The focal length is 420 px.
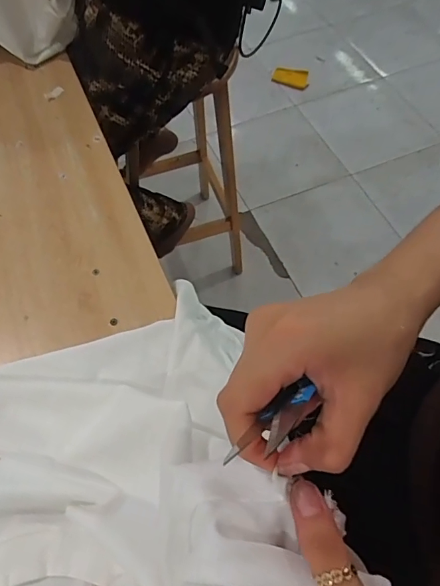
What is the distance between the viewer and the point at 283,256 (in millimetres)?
1418

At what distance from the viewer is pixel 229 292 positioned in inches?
53.55

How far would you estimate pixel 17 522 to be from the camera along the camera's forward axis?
339 mm

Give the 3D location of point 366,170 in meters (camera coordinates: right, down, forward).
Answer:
(0.503, -0.439, 1.586)

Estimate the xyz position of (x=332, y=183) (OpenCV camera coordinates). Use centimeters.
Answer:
(37.9, -38.8, 155.5)

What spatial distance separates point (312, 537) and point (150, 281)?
31.2cm

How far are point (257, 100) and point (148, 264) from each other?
1.523 meters

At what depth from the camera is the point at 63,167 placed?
53.1cm

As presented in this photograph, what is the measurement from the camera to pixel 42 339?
41.9 cm

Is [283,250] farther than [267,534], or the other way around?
[283,250]

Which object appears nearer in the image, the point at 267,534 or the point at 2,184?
the point at 267,534

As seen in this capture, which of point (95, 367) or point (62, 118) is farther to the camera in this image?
point (62, 118)

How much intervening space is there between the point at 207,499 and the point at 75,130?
51.4 cm

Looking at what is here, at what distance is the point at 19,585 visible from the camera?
0.317 metres

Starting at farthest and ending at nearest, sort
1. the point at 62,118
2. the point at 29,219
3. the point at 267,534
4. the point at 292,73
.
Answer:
the point at 292,73
the point at 62,118
the point at 29,219
the point at 267,534

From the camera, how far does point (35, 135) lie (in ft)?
1.815

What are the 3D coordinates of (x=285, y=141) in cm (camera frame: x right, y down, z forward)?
(22.5, -55.7, 158.3)

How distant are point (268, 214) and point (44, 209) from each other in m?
1.050

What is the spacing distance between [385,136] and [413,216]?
1.195ft

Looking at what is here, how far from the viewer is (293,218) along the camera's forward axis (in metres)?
1.490

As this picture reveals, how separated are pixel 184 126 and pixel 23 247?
1.142 m

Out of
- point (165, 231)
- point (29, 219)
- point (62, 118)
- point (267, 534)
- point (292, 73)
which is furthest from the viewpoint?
point (292, 73)

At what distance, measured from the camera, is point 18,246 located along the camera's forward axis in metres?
0.470
